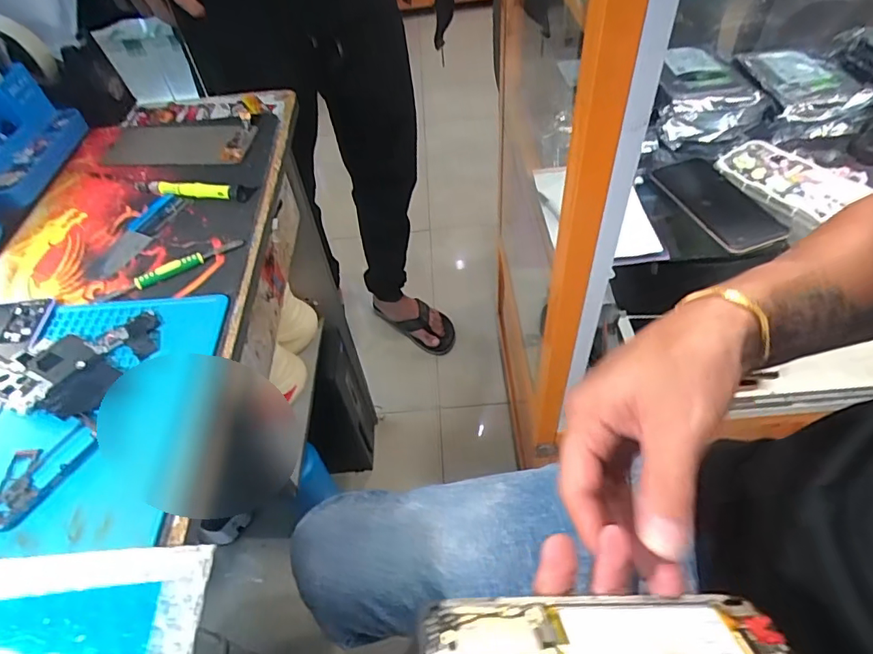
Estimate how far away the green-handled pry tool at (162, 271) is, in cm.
41.8
